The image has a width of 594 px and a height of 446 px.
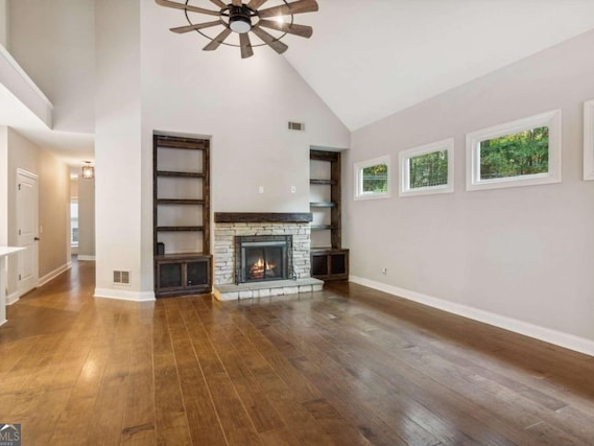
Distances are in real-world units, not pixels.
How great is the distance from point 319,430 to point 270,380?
2.36ft

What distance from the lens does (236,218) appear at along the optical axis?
571cm

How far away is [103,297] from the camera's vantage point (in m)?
5.33

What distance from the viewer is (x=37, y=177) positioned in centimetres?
608

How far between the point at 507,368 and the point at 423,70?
3.81 m

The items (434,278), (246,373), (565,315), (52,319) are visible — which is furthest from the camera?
(434,278)

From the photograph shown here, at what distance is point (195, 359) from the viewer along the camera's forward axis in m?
3.05

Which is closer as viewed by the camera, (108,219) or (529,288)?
(529,288)

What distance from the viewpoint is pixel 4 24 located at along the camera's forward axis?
4.98 m

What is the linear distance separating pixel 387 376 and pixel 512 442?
37.3 inches

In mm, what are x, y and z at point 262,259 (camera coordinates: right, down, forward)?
(-638, 670, 6074)

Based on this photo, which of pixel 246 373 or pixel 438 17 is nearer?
pixel 246 373

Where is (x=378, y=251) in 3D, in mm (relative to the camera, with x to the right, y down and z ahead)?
(1490, 519, 6153)

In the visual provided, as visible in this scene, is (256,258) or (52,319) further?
(256,258)

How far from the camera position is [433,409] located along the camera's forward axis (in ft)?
7.60

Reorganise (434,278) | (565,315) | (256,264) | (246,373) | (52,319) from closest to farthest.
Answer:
1. (246,373)
2. (565,315)
3. (52,319)
4. (434,278)
5. (256,264)

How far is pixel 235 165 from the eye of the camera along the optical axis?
5.90 meters

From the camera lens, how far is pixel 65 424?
2.04m

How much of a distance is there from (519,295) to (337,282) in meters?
3.36

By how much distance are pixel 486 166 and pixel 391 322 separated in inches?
91.9

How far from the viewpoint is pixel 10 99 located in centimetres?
379

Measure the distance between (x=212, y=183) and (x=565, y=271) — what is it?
499cm

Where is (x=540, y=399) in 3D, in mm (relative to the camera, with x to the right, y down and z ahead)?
(1769, 1286, 2470)
